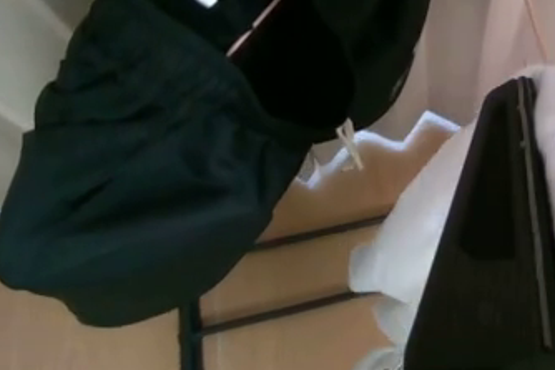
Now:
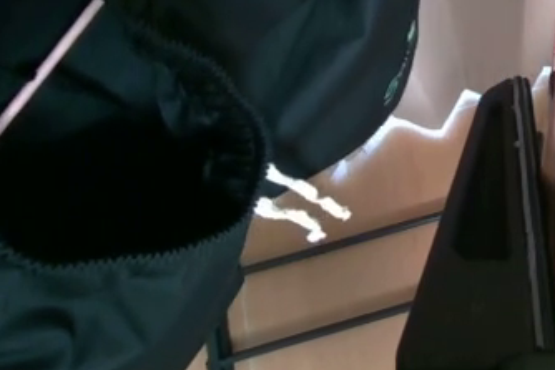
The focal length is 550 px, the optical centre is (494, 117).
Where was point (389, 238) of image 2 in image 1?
[352, 233]
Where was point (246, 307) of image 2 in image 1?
[218, 292]
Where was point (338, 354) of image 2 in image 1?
[299, 332]
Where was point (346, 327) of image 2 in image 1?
[309, 308]
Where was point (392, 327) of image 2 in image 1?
[350, 310]
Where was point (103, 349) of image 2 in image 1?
[250, 195]
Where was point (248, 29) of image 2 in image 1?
[344, 20]
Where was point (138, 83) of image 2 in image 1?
[286, 43]
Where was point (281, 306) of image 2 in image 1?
[250, 288]
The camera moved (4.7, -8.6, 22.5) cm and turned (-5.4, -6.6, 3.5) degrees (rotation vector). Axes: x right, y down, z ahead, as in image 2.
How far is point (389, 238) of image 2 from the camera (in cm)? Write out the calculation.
Match in image 1: (352, 233)
Lens distortion: small
Corrected for the turn = (352, 233) rotated by (5.4, 6.6, -3.5) degrees = (425, 184)
Shift in y = 184 - 238 = -54 px
Pixels from centre = 184 - 117 = 67 px
Depth = (focal length · move down - pixels from centre · move ahead) / shift = (550 · (-8.6) - 67 · 22.5) / (-54) = (-4730 - 1507.5) / (-54) = -6237.5 / (-54) = 115.5 cm
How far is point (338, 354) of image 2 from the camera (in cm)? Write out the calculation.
Match in image 1: (299, 332)
Lens distortion: small
Corrected for the turn = (299, 332) rotated by (5.4, 6.6, -3.5) degrees = (384, 277)
Shift in y = 277 - 354 = -77 px
Pixels from centre = 277 - 117 = 160 px
Depth = (focal length · move down - pixels from centre · move ahead) / shift = (550 · (-8.6) - 160 · 22.5) / (-77) = (-4730 - 3600) / (-77) = -8330 / (-77) = 108.2 cm
